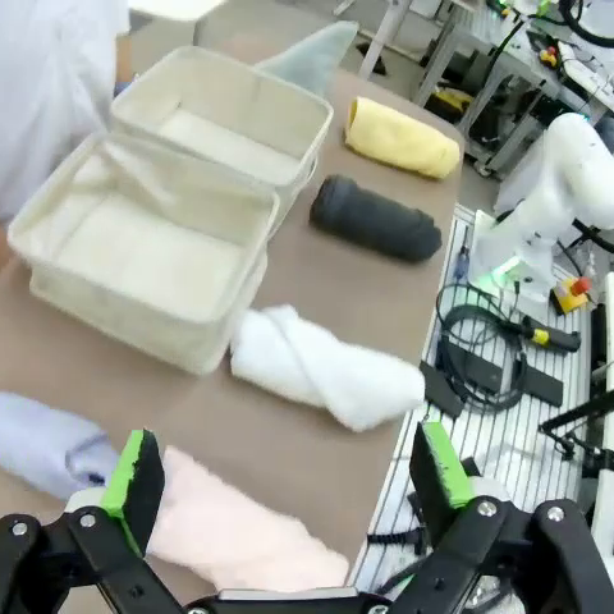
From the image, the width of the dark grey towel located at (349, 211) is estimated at 85 mm.
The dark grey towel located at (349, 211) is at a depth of 683 mm.
